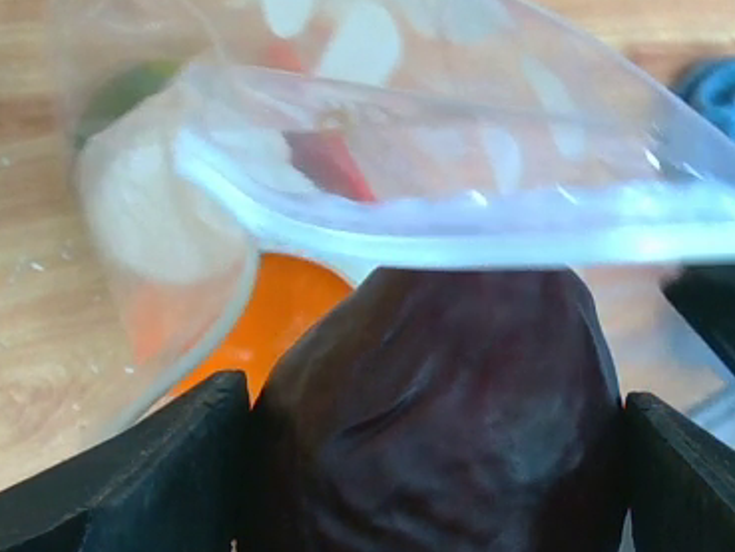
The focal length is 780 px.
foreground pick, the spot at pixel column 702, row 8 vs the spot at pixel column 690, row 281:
the spot at pixel column 690, row 281
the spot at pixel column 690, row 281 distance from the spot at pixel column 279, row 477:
7.7 centimeters
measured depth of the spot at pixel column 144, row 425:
12.0 centimeters
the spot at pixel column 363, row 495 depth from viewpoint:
11.4 centimeters
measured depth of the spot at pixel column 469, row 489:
11.2 centimeters
